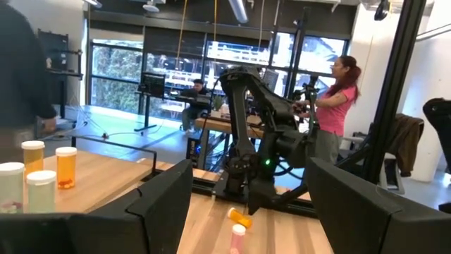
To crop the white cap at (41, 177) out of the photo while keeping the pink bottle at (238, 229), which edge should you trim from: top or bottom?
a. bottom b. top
b. top

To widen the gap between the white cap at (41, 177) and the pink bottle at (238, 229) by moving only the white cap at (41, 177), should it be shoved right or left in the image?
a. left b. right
a. left

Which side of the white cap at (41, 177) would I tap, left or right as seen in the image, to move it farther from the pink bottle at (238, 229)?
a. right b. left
a. right

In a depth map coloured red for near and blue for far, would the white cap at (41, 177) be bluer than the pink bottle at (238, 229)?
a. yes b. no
b. no

